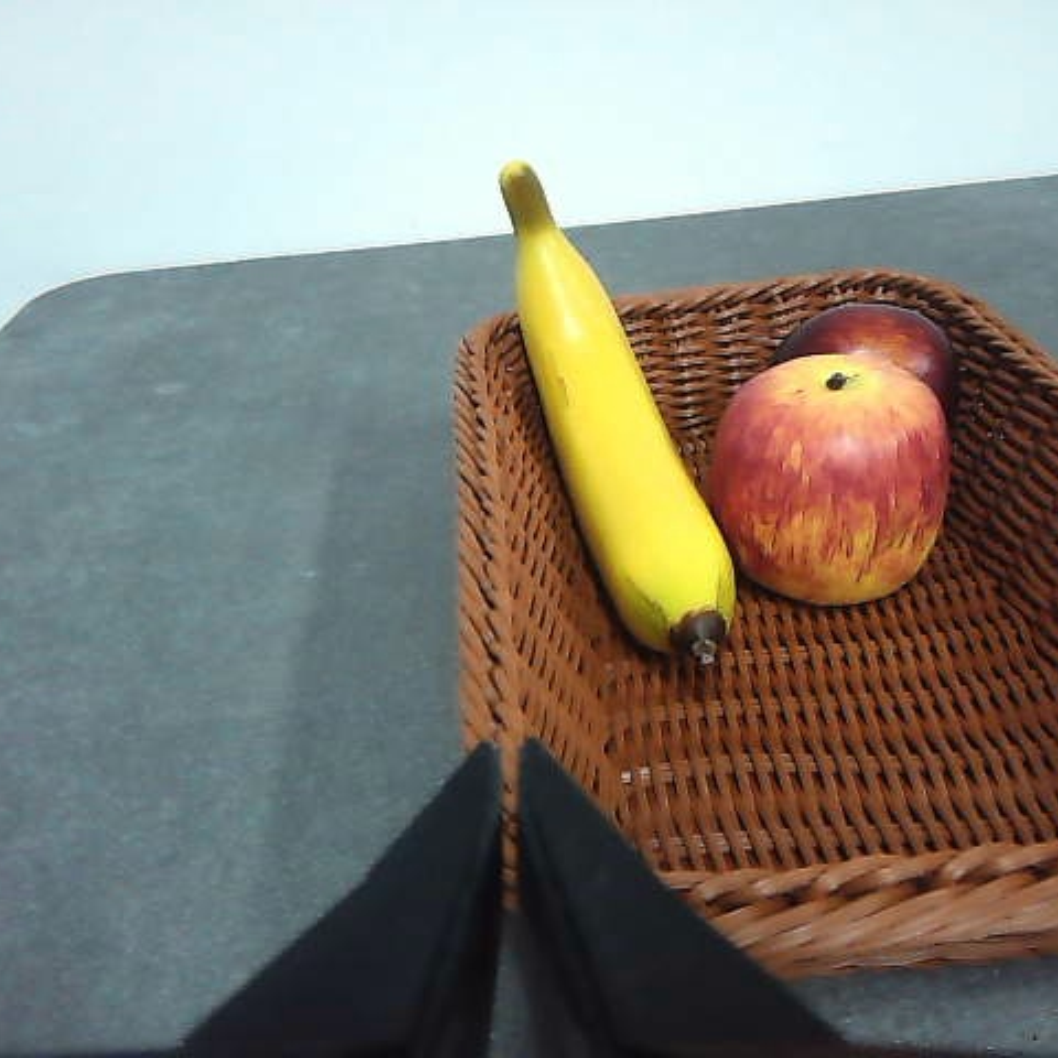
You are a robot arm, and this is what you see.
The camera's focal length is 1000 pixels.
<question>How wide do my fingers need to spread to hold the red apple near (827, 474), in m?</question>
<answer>0.068m</answer>
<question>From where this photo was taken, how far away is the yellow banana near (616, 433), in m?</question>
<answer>0.326m</answer>
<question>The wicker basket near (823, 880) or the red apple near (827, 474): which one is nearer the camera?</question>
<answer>the wicker basket</answer>
